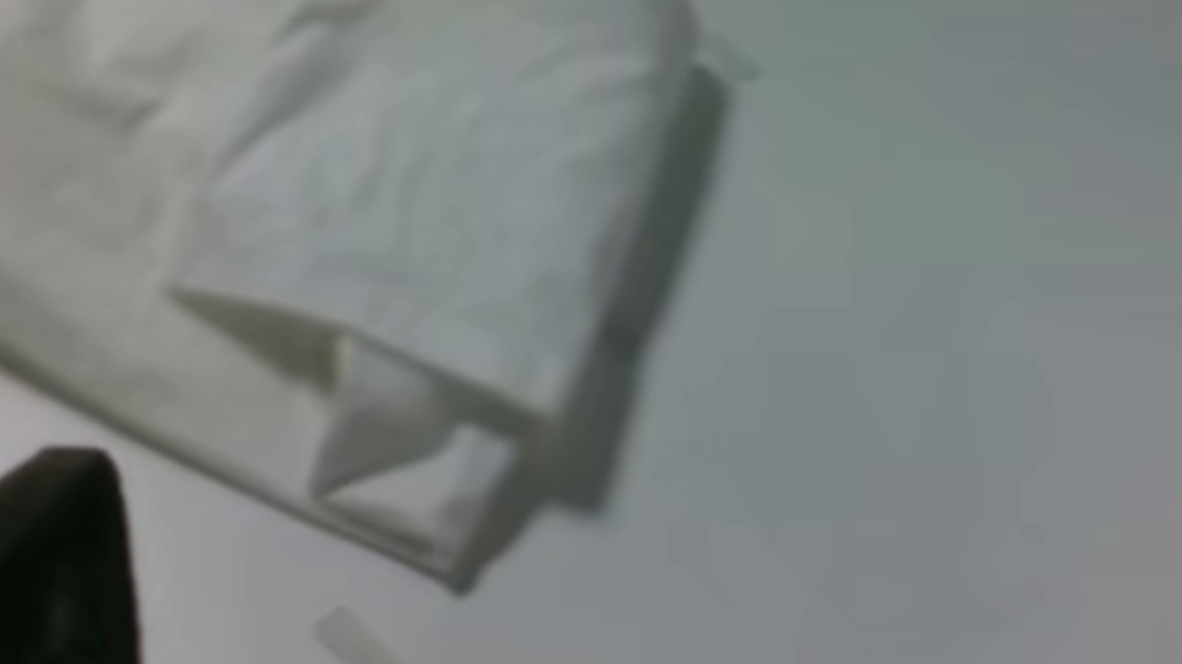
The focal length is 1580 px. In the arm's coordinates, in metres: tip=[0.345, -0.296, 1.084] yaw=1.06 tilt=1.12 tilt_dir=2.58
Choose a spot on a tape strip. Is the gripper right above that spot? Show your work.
Tape strip: pixel (361, 649)
Spot straight below the gripper: below the image
Gap right in the image: about -0.055 m
Gap up in the image: about 0.125 m
Image right, in the arm's axes = (cos(yaw), sin(yaw)) = (cos(1.06), sin(1.06)) = (0.489, 0.872)
Image up, in the arm's axes = (-sin(yaw), cos(yaw)) = (-0.872, 0.489)
Move = gap right * image right + gap up * image up = -0.055 * (0.489, 0.872) + 0.125 * (-0.872, 0.489) = (-0.136, 0.013) m
Target = tip + move = (0.345, -0.296) + (-0.136, 0.013) = (0.209, -0.283) m
Length of the move = sqrt((-0.136)^2 + 0.013^2) = 0.137 m
Lined up (within 0.02 m)? 0.137 >= 0.02, so no
